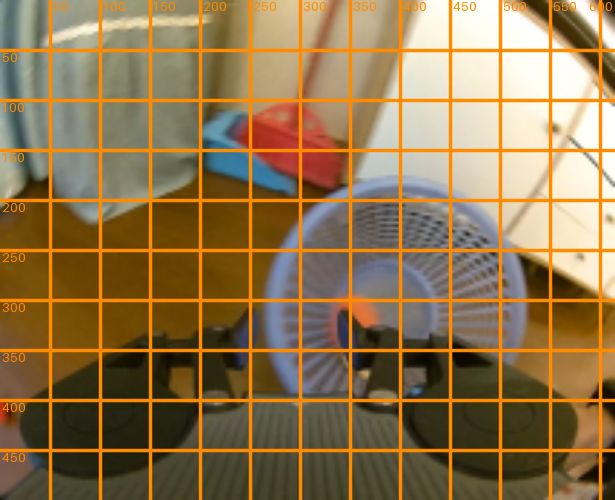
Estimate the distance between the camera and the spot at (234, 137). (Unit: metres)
0.625
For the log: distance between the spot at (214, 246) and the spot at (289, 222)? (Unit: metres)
0.166
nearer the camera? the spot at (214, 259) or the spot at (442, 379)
spot at (442, 379)
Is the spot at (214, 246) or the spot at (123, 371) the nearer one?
spot at (123, 371)
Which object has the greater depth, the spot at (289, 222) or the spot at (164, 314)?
spot at (289, 222)
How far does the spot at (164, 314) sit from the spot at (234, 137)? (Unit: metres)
0.439
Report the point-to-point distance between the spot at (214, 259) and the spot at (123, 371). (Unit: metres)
0.415
